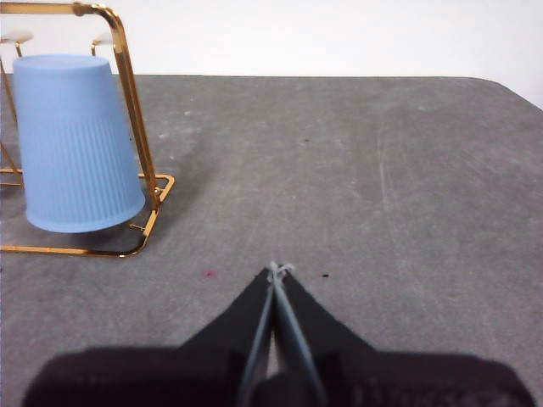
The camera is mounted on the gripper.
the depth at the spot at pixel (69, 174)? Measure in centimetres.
24.8 cm.
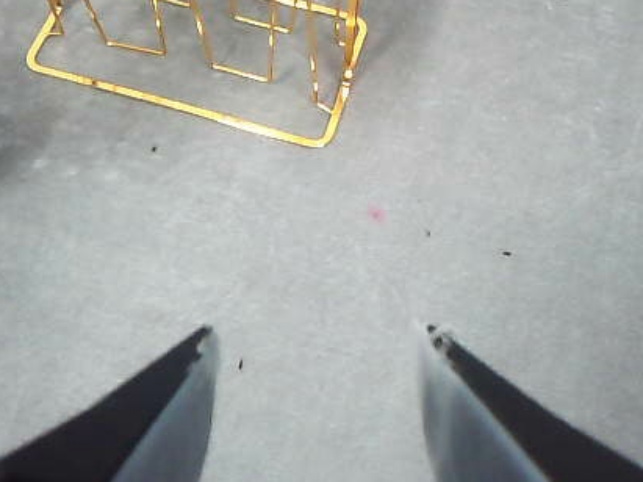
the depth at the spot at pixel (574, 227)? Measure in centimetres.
46.8 cm.
